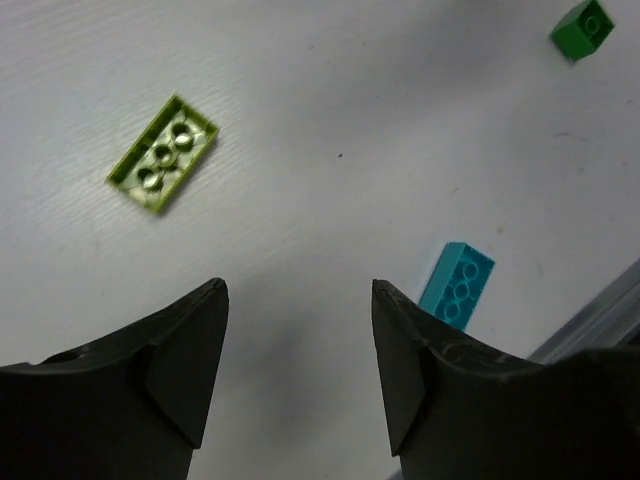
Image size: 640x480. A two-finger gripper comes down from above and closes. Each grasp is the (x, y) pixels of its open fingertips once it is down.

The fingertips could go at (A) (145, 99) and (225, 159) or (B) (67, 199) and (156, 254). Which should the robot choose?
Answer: A

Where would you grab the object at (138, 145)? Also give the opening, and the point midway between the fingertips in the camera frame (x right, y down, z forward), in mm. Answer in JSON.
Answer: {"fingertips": [[126, 127], [203, 185]], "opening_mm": 56, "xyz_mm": [-91, -54, 243]}

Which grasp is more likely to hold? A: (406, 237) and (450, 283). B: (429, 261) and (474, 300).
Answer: B

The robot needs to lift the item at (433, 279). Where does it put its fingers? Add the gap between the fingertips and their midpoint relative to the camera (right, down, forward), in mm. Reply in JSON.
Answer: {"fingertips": [[414, 258], [487, 298]], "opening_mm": 76, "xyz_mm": [108, 28, 304]}

